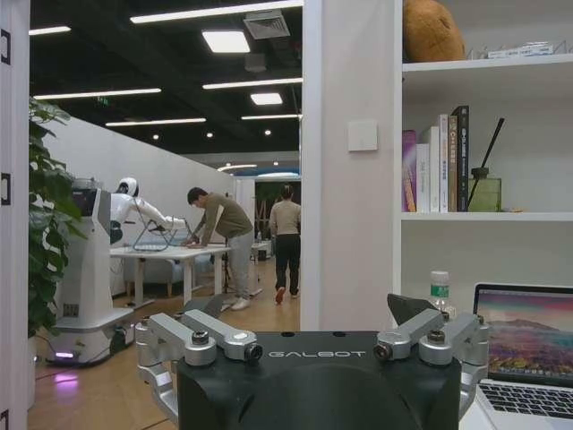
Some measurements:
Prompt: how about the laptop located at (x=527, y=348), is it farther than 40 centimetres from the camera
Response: Yes

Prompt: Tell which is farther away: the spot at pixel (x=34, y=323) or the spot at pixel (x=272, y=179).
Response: spot at pixel (x=272, y=179)

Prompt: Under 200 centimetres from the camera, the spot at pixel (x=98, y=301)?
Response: No

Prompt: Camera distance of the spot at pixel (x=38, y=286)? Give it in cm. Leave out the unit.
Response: 188

